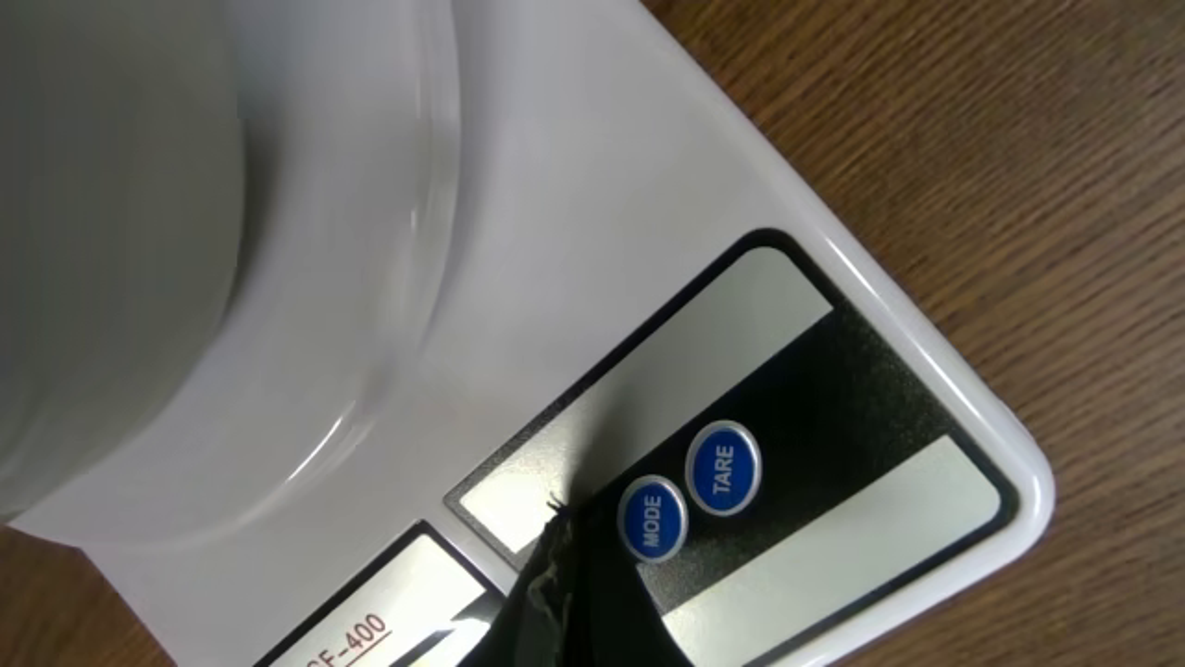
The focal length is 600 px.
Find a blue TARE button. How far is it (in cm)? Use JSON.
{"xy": [726, 454], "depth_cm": 8.8}
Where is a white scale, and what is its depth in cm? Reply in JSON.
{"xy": [306, 527], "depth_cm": 10.8}
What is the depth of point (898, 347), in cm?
8.0
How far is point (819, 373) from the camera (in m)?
0.08
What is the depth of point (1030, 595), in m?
0.10
